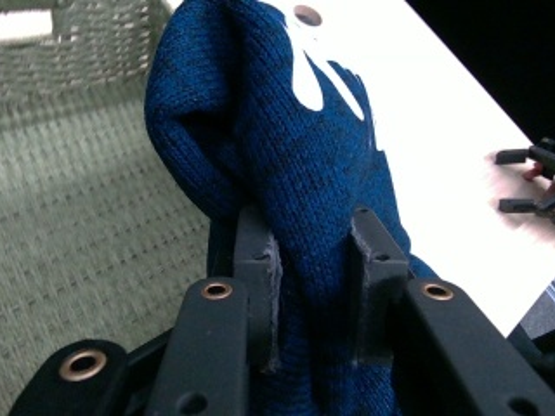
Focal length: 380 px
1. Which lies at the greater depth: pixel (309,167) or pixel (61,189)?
Pixel (61,189)
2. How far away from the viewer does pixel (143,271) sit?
32.5 cm
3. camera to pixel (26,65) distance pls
33.0 cm
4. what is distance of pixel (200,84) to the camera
9.5 cm
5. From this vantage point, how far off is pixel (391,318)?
7.7 cm
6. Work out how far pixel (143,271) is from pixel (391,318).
28.7 cm
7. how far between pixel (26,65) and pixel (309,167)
35.5 cm
